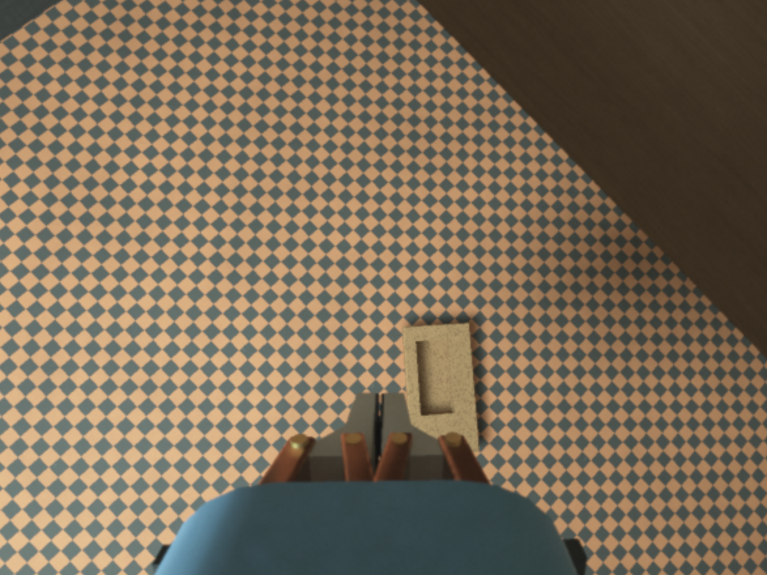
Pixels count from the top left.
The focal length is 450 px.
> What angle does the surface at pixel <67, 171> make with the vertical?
Around 90°.
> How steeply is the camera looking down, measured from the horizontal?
Around 82°.
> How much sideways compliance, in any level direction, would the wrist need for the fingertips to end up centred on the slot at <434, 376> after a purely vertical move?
Around 4.2 centimeters.
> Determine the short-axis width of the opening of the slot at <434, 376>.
Around 2.2 centimeters.
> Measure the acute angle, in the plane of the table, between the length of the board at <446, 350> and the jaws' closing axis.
Around 87°.
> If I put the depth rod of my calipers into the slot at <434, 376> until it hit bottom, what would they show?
Around 0.9 centimeters.
